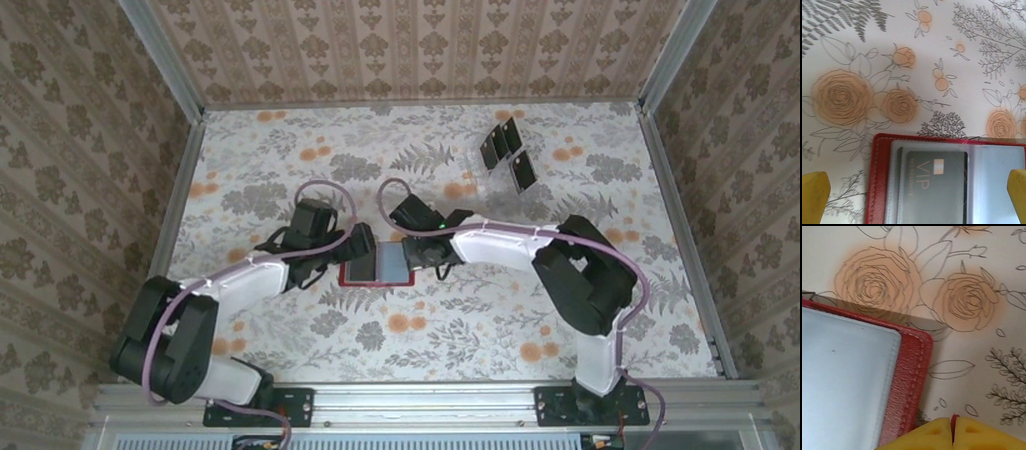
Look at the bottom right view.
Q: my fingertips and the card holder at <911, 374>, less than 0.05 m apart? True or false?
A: True.
